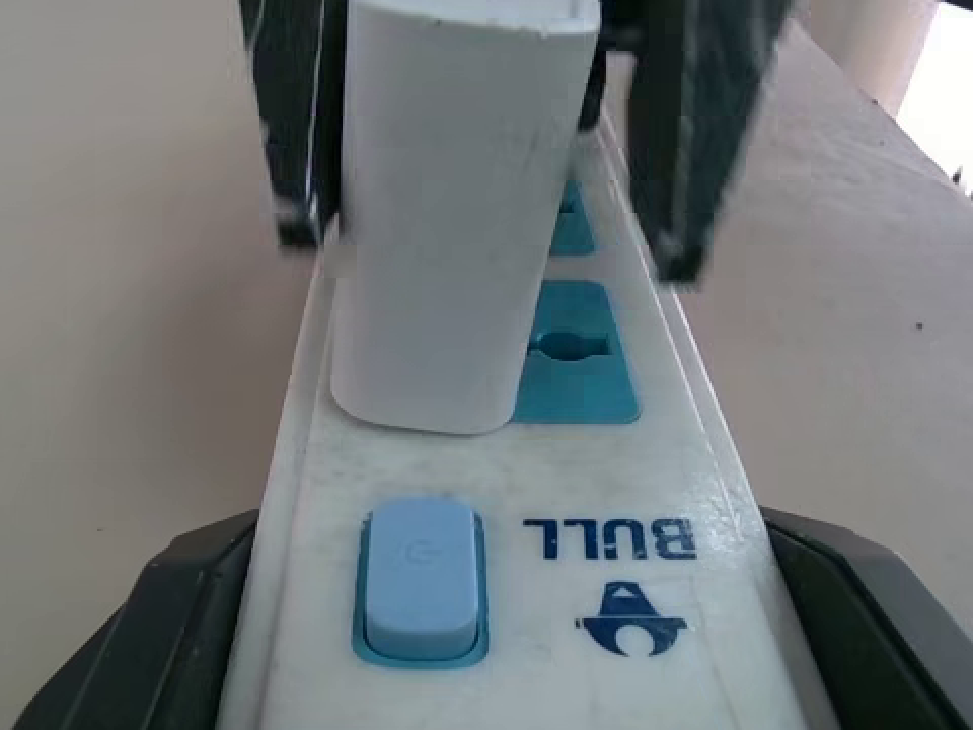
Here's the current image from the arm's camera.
**In this image, is the blue switch at pixel [418, 613] narrower than 2.9 centimetres? Format: JSON**
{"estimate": true}

**Guess how far the blue switch at pixel [418, 613] is from the lens. (in centimetres) Format: JSON**
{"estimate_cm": 7.7}

